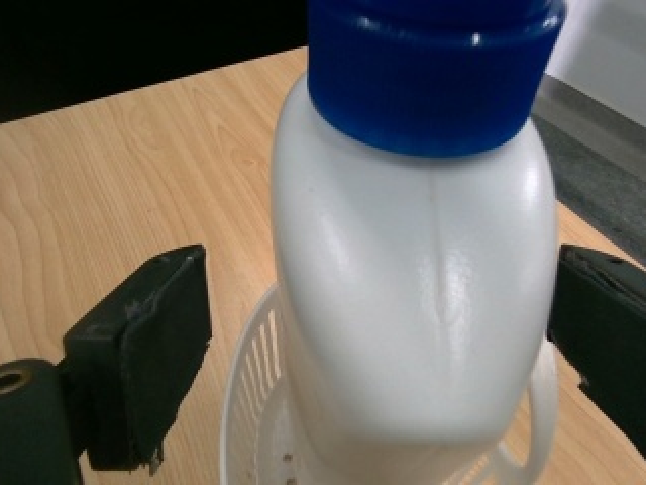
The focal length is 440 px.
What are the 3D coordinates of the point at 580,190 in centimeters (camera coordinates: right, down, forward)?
(75.1, -15.0, 124.3)

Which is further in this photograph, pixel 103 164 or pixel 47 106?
pixel 47 106

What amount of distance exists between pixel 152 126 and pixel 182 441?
29.5 centimetres

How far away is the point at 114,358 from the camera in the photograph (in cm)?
6.4

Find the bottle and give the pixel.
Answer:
(418, 273)

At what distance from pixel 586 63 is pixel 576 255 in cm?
160.9

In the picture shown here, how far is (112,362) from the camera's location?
0.064 meters

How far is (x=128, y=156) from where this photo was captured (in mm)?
388

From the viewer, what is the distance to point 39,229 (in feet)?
1.095

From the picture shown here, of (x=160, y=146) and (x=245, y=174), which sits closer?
(x=245, y=174)

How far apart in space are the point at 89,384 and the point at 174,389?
0.67 inches

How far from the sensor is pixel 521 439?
9.15 inches

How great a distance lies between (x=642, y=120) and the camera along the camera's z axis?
129.9cm

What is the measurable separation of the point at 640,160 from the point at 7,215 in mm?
1602

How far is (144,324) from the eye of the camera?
70 millimetres

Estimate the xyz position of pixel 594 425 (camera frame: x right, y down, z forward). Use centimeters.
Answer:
(15.2, 10.2, 23.7)

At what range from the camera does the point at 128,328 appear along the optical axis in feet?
0.219
